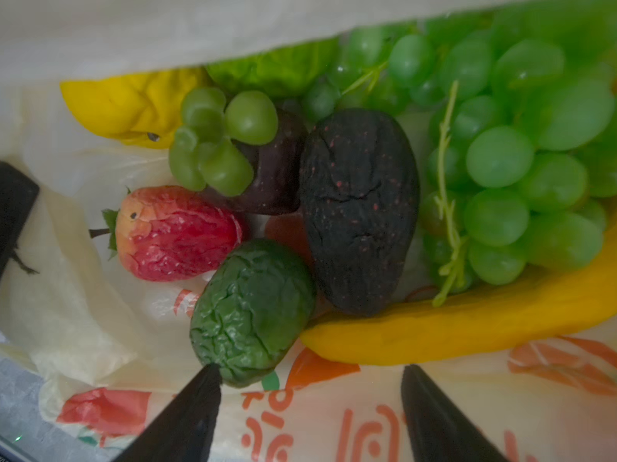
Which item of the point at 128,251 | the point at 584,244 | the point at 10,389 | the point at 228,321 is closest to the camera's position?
the point at 584,244

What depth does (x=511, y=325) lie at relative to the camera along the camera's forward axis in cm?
10.2

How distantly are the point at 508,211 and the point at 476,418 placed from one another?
0.10 metres

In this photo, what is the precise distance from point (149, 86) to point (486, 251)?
15.2 centimetres

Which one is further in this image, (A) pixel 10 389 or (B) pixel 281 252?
(A) pixel 10 389

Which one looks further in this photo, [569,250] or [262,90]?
[262,90]

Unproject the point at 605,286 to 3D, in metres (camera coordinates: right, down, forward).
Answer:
(0.108, 0.019, 0.091)

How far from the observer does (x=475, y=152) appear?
0.283 feet

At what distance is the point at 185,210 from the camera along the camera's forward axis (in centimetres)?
13.2

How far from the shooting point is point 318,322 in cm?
13.5

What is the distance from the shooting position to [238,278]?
11.3cm

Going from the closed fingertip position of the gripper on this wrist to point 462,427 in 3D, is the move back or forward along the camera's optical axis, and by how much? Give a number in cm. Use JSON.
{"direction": "back", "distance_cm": 3.2}

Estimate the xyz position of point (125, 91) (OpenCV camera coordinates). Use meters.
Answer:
(-0.077, -0.055, 0.111)

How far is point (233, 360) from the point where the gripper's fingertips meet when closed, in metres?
0.04

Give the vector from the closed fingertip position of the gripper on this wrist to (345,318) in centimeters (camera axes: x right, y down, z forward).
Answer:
(1.6, -1.0, 3.4)

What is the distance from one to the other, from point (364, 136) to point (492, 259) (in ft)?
0.21

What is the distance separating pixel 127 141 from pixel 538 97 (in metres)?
0.17

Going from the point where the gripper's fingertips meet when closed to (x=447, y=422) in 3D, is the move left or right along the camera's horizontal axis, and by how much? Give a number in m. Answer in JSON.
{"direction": "right", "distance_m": 0.032}

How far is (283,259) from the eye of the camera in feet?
0.39

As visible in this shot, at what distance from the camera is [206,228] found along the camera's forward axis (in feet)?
0.45

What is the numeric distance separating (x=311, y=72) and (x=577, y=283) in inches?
5.28

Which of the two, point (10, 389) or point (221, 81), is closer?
point (221, 81)

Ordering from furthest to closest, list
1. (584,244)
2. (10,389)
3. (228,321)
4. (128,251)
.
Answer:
(10,389) > (128,251) > (228,321) > (584,244)

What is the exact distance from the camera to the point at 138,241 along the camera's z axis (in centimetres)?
12.8

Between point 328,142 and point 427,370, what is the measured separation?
4.41 inches

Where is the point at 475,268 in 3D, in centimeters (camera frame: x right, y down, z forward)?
(6.7, 1.4, 10.3)

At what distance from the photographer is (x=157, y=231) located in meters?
0.13
